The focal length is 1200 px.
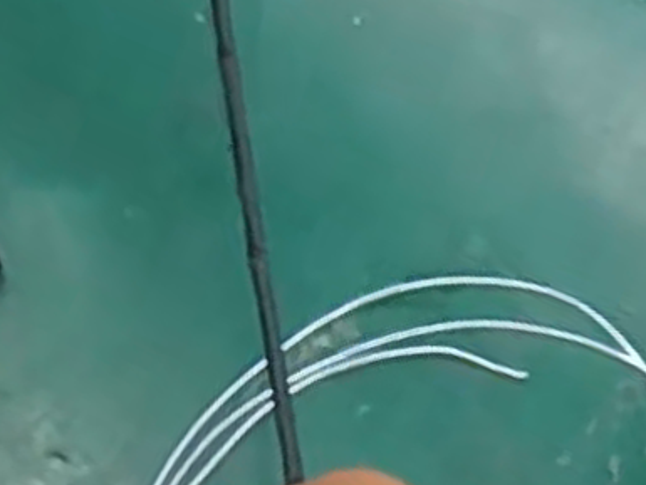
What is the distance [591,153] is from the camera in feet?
1.265

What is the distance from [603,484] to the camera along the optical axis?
1.157ft

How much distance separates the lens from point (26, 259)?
34.0 centimetres

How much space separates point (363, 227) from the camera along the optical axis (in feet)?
1.181

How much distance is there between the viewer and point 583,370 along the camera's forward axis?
36.3cm

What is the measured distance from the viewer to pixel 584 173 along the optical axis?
38.3 centimetres

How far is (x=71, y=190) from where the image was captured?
35.1cm

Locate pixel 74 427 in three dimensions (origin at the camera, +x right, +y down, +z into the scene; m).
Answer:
(-0.069, 0.051, 0.328)

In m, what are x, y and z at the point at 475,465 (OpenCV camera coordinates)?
(0.042, 0.063, 0.348)

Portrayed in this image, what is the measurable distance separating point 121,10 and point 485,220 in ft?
0.429

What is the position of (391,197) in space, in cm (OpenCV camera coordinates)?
(2.0, -1.4, 36.5)

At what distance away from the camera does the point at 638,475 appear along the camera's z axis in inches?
13.95

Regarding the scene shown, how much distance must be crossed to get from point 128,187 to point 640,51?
0.169 m

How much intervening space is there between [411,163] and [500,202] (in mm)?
30

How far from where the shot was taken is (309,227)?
35.2 cm

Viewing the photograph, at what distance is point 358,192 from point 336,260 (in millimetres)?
22

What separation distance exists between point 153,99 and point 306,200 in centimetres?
5.9
